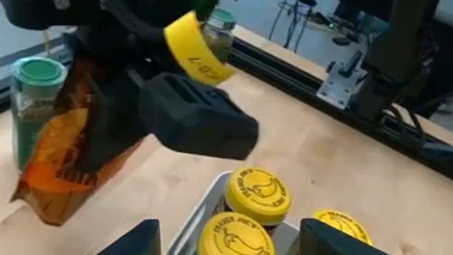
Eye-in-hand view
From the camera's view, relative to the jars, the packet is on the left.
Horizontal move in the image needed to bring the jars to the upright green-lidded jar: left.
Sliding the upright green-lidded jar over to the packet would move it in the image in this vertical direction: down.
